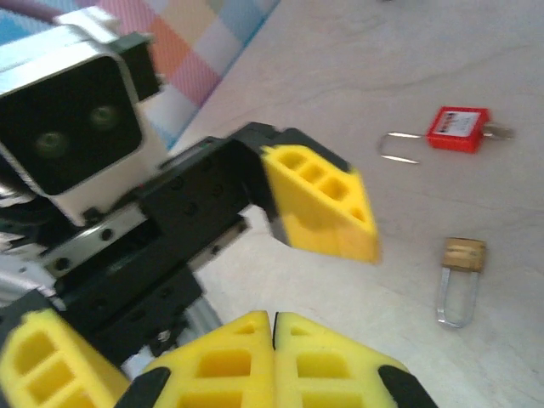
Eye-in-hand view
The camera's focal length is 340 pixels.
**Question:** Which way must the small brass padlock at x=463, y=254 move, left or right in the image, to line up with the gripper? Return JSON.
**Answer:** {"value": "left"}

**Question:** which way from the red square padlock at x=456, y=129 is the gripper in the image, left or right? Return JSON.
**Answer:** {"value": "left"}

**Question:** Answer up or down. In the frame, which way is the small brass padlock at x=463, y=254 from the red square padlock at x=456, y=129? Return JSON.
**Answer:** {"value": "down"}

